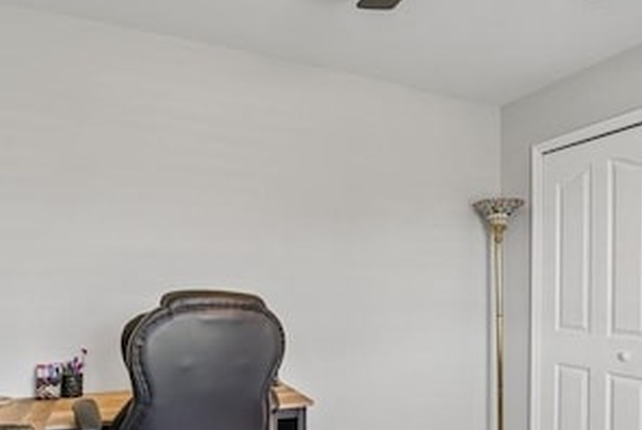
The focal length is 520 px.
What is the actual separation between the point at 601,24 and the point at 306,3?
1.33 m

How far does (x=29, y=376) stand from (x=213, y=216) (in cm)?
110

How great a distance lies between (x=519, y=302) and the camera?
122 inches

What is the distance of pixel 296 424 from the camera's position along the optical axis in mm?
2186

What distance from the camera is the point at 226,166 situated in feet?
8.87

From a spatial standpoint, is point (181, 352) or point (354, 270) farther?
point (354, 270)

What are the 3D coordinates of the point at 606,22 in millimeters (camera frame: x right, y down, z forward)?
(1275, -827, 2429)

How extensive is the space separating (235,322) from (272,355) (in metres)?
0.18

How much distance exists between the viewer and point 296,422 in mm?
2187

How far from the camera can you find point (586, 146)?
2796mm

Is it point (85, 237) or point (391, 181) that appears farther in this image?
point (391, 181)

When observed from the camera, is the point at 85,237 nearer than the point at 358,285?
Yes

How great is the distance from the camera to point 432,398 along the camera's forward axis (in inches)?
118

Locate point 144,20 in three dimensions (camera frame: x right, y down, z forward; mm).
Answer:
(-803, -855, 2533)

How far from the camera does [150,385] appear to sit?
60.1 inches

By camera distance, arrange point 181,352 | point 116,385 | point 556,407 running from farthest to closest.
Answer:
point 556,407 → point 116,385 → point 181,352

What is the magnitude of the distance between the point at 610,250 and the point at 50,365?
8.95ft

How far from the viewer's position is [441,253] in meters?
3.16

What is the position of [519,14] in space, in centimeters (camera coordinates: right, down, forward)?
(87, -85, 239)

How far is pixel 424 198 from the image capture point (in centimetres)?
316

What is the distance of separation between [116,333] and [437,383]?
1.85m

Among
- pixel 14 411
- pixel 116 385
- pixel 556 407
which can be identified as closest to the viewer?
pixel 14 411

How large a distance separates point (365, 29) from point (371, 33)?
5cm
